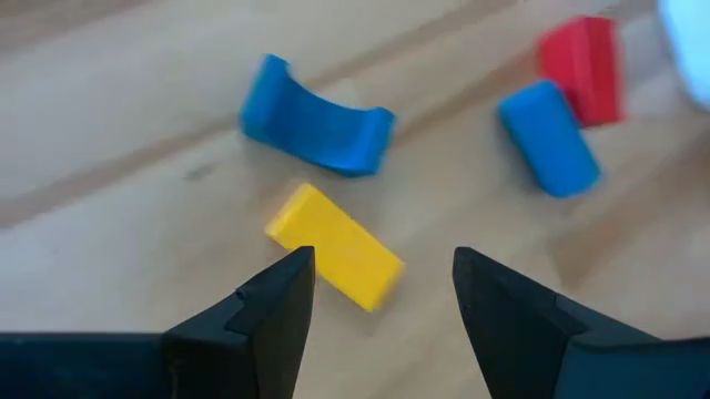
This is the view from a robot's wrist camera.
(1) For this image, determine the depth of the blue bar.
A: 40.8 cm
B: 9.6 cm
C: 84.1 cm
D: 19.8 cm
Solution: D: 19.8 cm
(2) For this image, determine the depth of the yellow block at pixel (333, 246).
A: 26.2 cm
B: 16.7 cm
C: 10.6 cm
Solution: B: 16.7 cm
(3) For this image, determine the depth of the red block at pixel (581, 67).
A: 20.2 cm
B: 10.6 cm
Solution: A: 20.2 cm
(4) The blue bar at pixel (549, 139) and the yellow block at pixel (333, 246): distance?
A: 29.2 cm
B: 6.2 cm
C: 63.6 cm
D: 13.4 cm
Solution: D: 13.4 cm
(5) longest dimension the blue bar
A: 14.0 cm
B: 59.9 cm
C: 28.9 cm
D: 6.8 cm
Solution: D: 6.8 cm
